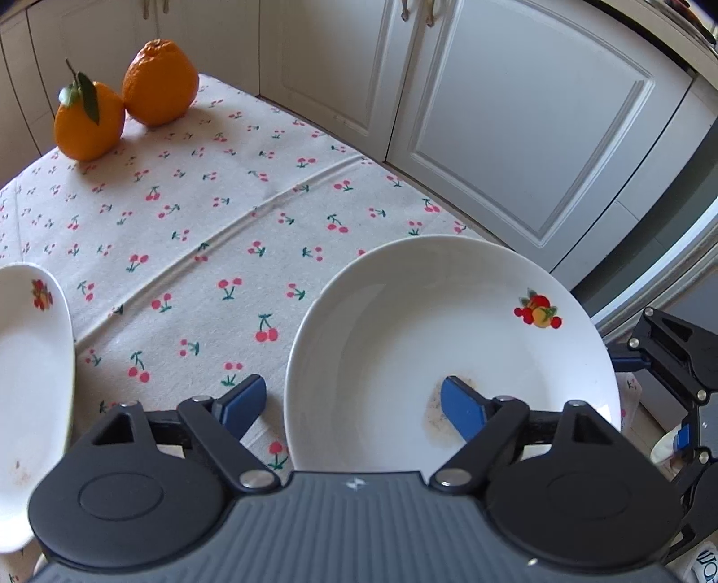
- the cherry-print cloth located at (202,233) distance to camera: 0.201 m.
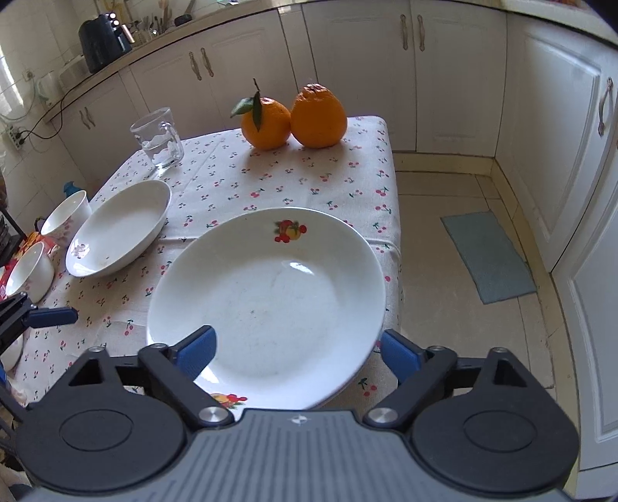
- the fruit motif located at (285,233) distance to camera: 0.249 m.
